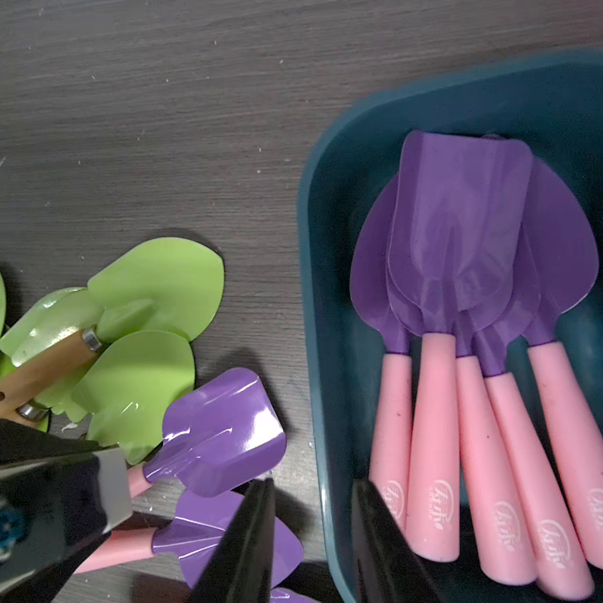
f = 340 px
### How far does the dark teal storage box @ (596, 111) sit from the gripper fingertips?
18.5 cm.

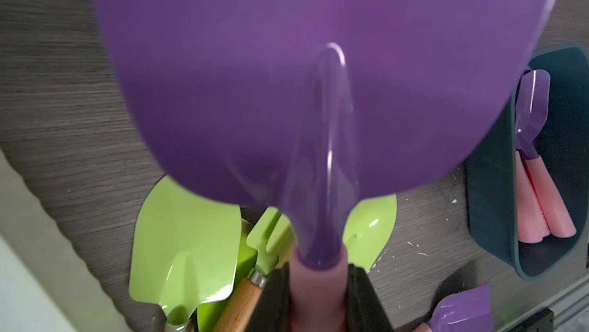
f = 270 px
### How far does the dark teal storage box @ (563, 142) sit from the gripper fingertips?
42.0 cm.

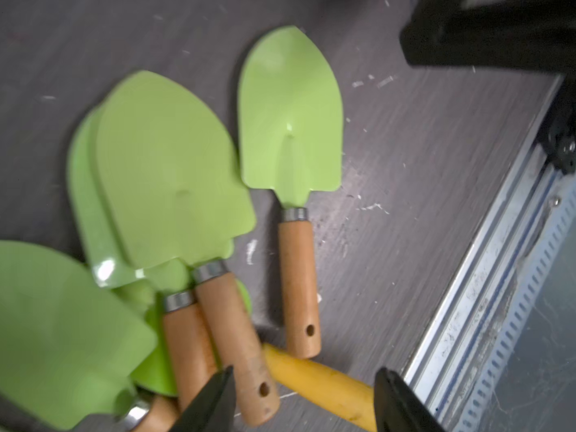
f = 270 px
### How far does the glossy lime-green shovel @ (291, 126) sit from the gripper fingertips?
14.2 cm.

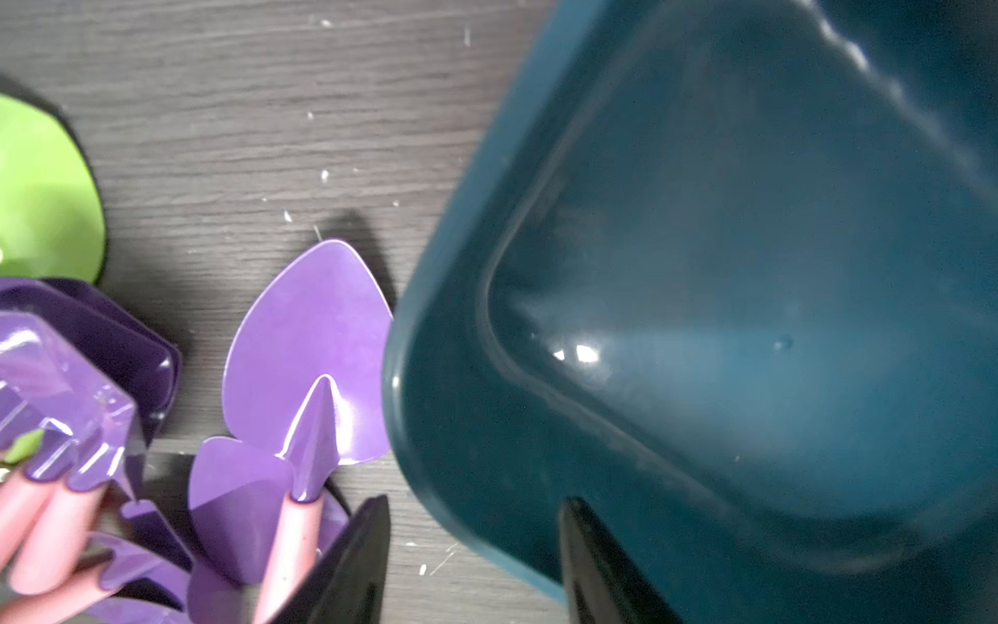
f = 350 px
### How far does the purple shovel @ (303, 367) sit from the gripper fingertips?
9.5 cm.

